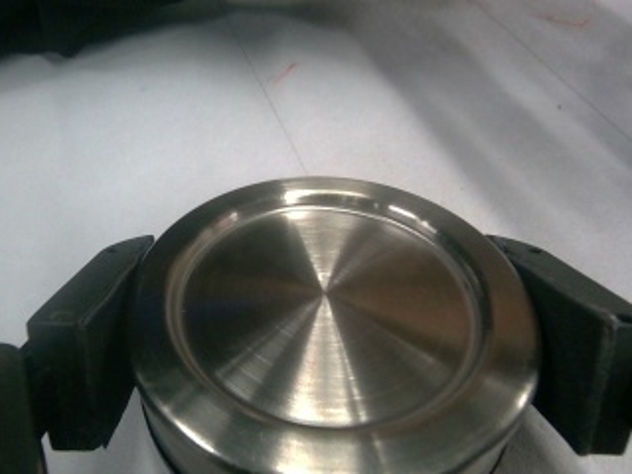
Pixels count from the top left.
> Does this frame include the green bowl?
Nope.
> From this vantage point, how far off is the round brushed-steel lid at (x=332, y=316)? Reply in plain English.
About 7.2 centimeters from the camera.
